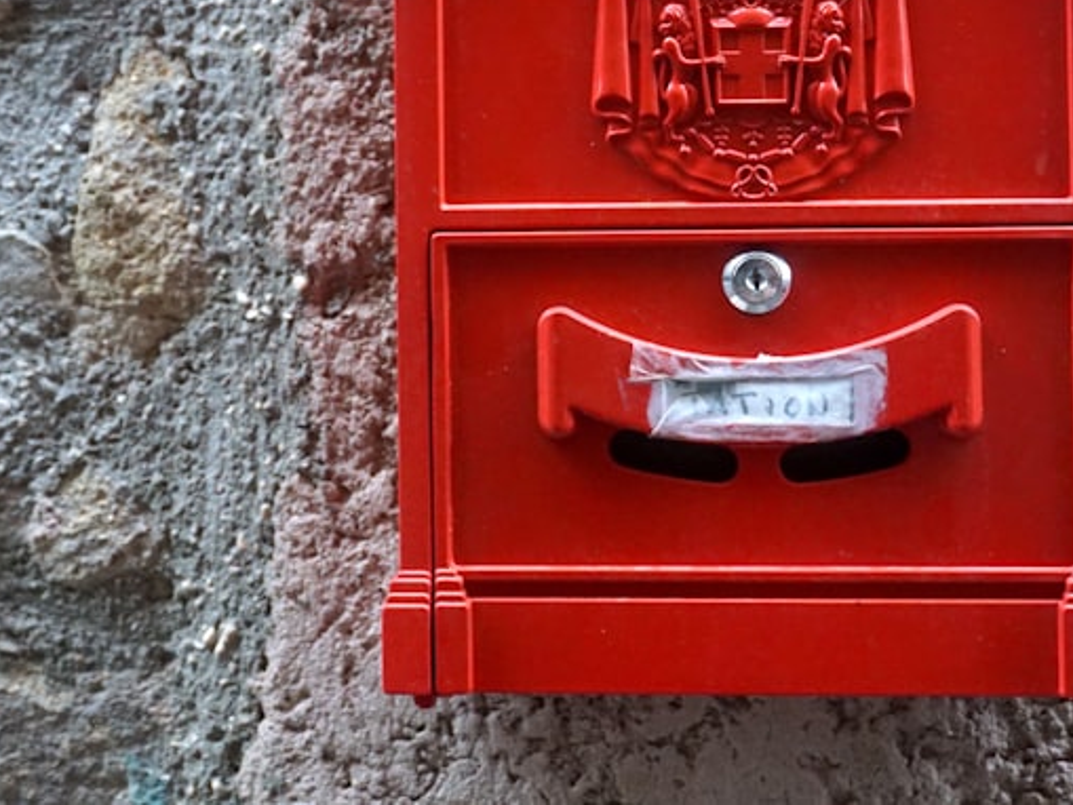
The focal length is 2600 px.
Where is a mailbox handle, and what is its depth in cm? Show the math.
Position in the image: (692, 376)
Endpoints: (536, 384), (979, 380)
Span in pixels = sqrt((979 - 536)^2 + (384 - 380)^2) = 443 px
Real span: about 14.6 cm
Depth = focal length * real span / span in pixels = 2600 * 14.6 / 443 = 85.7 cm
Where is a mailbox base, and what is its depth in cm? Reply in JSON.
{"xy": [774, 641], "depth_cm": 86.3}
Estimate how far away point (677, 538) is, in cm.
87.0
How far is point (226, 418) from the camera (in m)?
1.024
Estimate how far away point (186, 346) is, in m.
1.029
